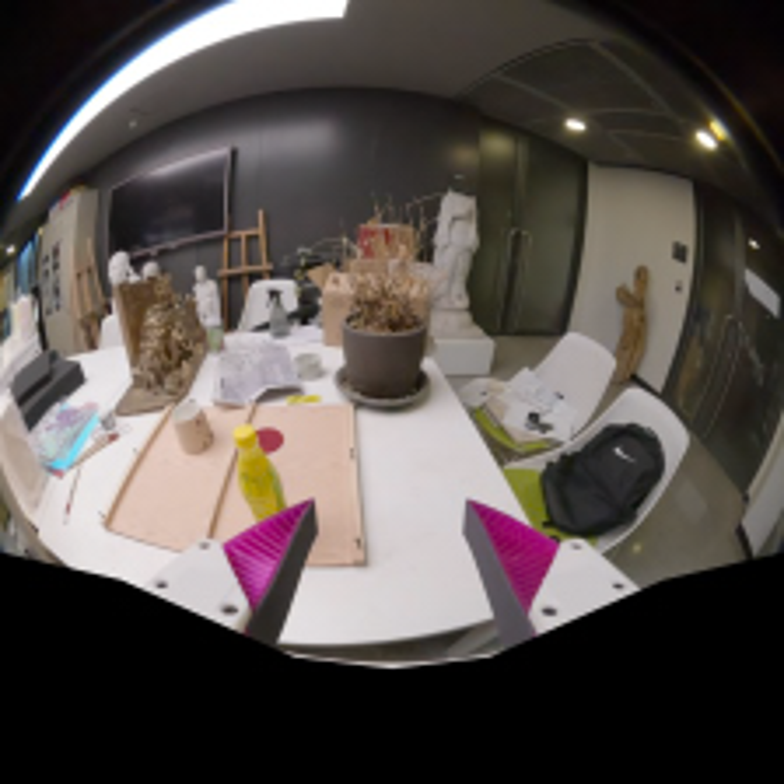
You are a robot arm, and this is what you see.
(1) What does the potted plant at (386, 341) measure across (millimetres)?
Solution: 201 millimetres
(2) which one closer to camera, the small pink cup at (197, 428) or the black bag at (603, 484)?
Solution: the small pink cup
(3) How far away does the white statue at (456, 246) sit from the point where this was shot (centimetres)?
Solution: 225.4 centimetres
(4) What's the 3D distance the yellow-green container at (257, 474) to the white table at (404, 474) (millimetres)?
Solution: 332 millimetres
